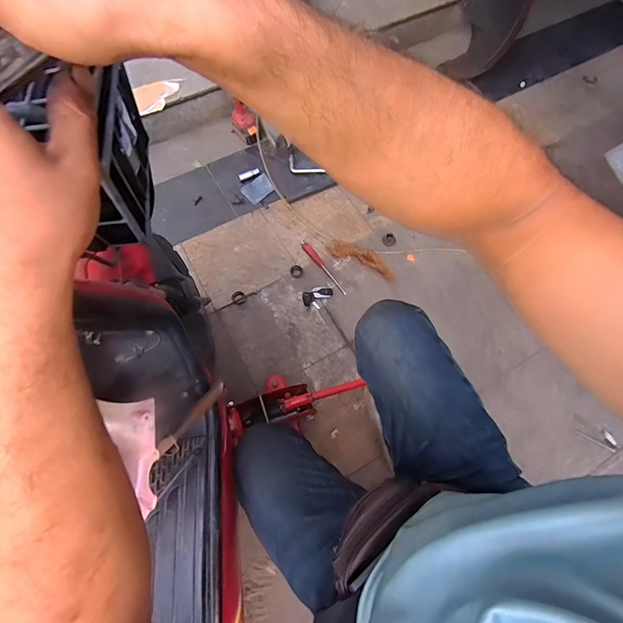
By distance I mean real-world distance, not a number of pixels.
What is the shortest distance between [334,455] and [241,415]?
0.264 m

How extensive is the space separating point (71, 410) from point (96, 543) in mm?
78

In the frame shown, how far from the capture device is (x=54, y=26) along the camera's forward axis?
0.139 metres

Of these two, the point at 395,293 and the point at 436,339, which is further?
the point at 395,293

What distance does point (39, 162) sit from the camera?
173 mm

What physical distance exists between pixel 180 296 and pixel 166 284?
6.8 cm

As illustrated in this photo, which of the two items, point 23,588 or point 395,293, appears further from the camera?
point 395,293

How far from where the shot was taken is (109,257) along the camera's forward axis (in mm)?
498

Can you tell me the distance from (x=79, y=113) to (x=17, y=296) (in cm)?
10.2

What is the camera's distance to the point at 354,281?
1.161 metres

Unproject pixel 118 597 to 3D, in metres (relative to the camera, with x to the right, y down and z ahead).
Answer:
(-0.110, 0.163, 0.206)

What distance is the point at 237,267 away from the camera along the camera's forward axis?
1.190 m

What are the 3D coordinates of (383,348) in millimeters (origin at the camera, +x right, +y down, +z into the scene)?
(111, 57, 555)

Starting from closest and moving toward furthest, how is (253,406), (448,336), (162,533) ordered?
(162,533) → (253,406) → (448,336)

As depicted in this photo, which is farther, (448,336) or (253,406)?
(448,336)

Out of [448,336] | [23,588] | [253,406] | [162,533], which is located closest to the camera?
[23,588]

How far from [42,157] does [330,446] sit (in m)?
0.910

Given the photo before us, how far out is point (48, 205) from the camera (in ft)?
0.578

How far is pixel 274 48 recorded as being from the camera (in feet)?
0.524

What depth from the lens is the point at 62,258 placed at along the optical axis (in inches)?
7.27

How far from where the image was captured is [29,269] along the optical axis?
0.565 ft

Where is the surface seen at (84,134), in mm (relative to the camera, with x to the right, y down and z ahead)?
(-121, -94, 192)

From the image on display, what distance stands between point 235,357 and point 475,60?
4.882 feet
